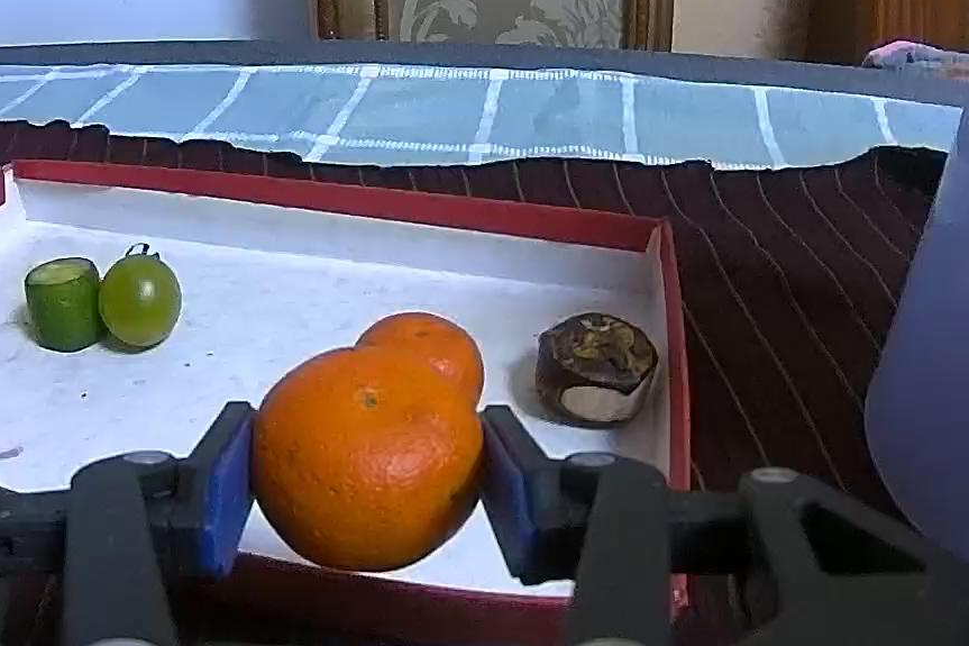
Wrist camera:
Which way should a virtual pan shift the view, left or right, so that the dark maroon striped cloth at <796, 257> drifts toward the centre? Right
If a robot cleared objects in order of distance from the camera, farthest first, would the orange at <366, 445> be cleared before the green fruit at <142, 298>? No
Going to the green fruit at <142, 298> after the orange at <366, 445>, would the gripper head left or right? Left
